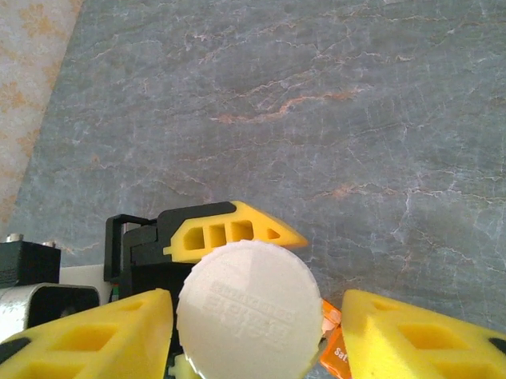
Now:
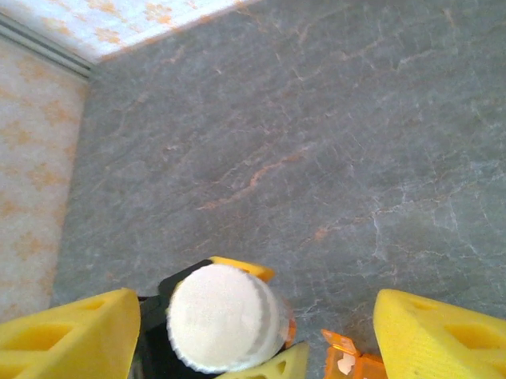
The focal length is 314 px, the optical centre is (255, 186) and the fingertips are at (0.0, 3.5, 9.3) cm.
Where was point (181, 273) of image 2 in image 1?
[192, 210]
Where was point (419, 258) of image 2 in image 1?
[440, 254]
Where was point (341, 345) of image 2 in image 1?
[329, 313]
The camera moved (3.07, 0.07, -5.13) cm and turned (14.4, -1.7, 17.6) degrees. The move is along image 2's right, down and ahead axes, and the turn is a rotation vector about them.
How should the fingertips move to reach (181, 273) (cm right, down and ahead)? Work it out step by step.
Match in image 1: (192, 210)
Lens distortion: small
Corrected for the turn = (192, 210) rotated by (-14.4, 1.7, -17.6) degrees = (221, 309)
Disparity in x = 221 - 181 = 40 px
Pixels from centre = 221 - 255 = -34 px
Depth = (focal length · move right - pixels from centre · move ahead) / disparity = (314 · 3.07 - (-34) · (-5.13)) / 40 = (963.98 - 174.42) / 40 = 789.56 / 40 = 19.7 cm
Right of the camera = (x - centre x) · depth / focal length = (181 - 255) · 19.7 / 314 = -4.6 cm
Down from the camera = (y - centre y) · depth / focal length = (273 - 186) · 19.7 / 314 = 5.5 cm
Offset = (right, down, depth) - fingertips = (-4.6, 5.5, 19.7) - (0.0, 3.5, 9.3) = (-4.6, 2.0, 10.4) cm
Between the fingers? no
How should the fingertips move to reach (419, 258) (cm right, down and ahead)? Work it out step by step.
Match in image 1: (440, 254)
Lens distortion: small
Corrected for the turn = (440, 254) rotated by (-14.4, 1.7, -17.6) degrees = (491, 275)
Disparity in x = 491 - 419 = 72 px
Pixels from centre = 491 - 255 = 236 px
Depth = (focal length · move right - pixels from centre · move ahead) / disparity = (314 · 3.07 - 236 · (-5.13)) / 72 = (963.98 - (-1210.68)) / 72 = 2174.66 / 72 = 30.2 cm
Right of the camera = (x - centre x) · depth / focal length = (419 - 255) · 30.2 / 314 = 15.8 cm
Down from the camera = (y - centre y) · depth / focal length = (258 - 186) · 30.2 / 314 = 6.9 cm
Offset = (right, down, depth) - fingertips = (15.8, 6.9, 30.2) - (0.0, 3.5, 9.3) = (15.8, 3.4, 20.9) cm
Between the fingers? no
